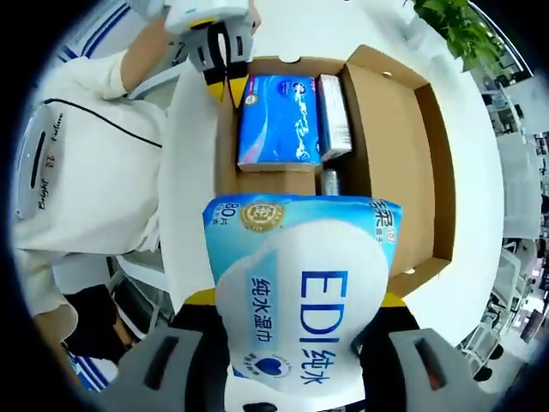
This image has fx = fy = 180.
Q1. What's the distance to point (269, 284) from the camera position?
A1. 0.07 metres

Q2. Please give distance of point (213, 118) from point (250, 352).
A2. 0.30 metres

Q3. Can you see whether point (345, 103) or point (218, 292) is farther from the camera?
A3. Point (345, 103)

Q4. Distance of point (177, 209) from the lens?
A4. 0.24 metres

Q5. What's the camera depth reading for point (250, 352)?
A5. 0.07 metres

